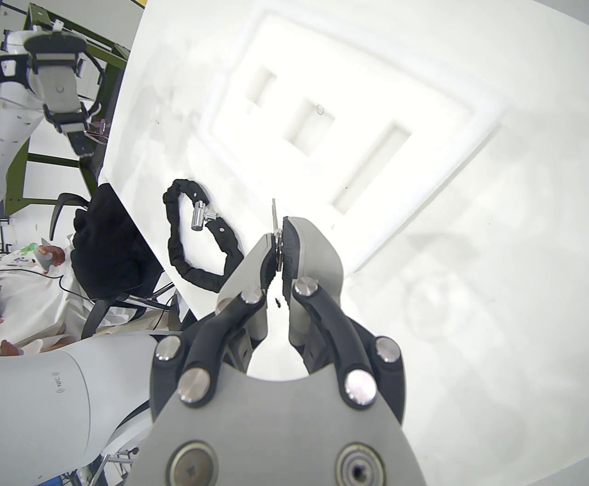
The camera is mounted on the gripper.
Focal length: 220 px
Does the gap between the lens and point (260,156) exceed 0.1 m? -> yes
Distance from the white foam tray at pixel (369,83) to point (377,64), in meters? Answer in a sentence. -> Point (377,64) and the white foam tray at pixel (369,83) sit about 0.017 m from each other.
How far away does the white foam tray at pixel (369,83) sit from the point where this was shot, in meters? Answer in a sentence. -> The distance between the lens and the white foam tray at pixel (369,83) is 0.199 m.
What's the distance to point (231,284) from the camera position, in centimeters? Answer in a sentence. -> From the lens, point (231,284) is about 9.5 cm away.
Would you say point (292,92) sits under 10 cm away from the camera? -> no
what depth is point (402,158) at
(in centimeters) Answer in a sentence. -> Measured from the camera, point (402,158) is 19.0 cm away.
